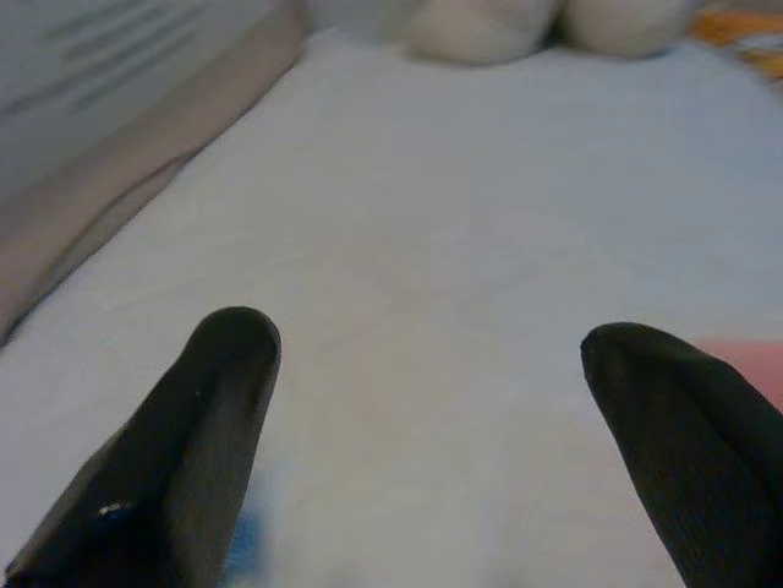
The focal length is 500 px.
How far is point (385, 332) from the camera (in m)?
0.364
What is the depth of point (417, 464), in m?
0.282
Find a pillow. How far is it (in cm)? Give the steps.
Position in the image: (463, 31)
Edge pixels: (409, 32), (546, 32)
Span in the image = 546 - 409 = 137 px
Real span ≈ 23.9 cm
Depth = focal length × real span / span in the image = 500 × 23.9 / 137 = 87.2 cm
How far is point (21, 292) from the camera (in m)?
0.398
